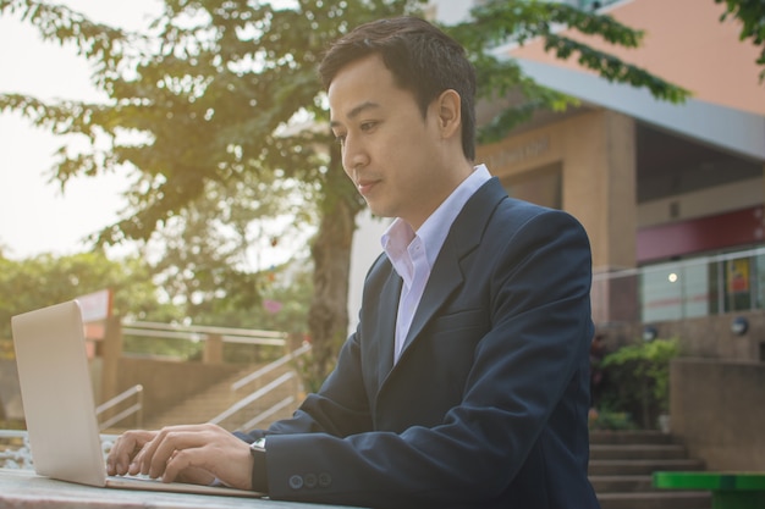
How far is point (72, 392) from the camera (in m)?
1.534
